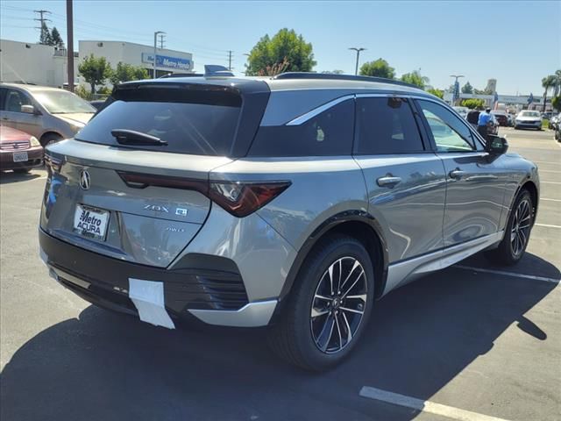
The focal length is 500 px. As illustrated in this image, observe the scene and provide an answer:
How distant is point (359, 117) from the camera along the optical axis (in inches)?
133

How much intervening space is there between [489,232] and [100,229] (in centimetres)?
348

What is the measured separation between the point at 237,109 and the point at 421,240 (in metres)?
1.77

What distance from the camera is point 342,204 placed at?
2896 mm

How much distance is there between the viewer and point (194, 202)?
8.13ft

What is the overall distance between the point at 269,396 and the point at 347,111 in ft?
6.00

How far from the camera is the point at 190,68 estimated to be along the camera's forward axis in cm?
7194

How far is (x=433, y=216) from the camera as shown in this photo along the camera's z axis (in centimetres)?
374

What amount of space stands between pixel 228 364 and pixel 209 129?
58.9 inches

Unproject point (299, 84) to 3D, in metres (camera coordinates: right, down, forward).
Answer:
(0.11, -0.77, 3.05)

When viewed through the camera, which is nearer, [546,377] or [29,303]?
[546,377]

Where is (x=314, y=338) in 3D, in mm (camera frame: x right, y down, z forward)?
(201, 764, 2986)

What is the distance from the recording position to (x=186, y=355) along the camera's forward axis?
10.8ft

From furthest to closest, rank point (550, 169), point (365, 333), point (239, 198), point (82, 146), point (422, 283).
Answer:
point (550, 169) → point (422, 283) → point (365, 333) → point (82, 146) → point (239, 198)

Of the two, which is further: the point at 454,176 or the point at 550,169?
the point at 550,169

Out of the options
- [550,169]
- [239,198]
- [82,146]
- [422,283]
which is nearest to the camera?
[239,198]

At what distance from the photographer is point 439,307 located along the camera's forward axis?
4.21m

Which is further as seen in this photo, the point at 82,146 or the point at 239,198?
the point at 82,146

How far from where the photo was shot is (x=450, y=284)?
4758mm

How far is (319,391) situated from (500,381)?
3.80ft

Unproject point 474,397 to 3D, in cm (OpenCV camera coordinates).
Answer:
(113, 109, 293)

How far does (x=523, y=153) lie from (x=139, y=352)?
19484 mm

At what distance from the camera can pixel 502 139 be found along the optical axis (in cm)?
468
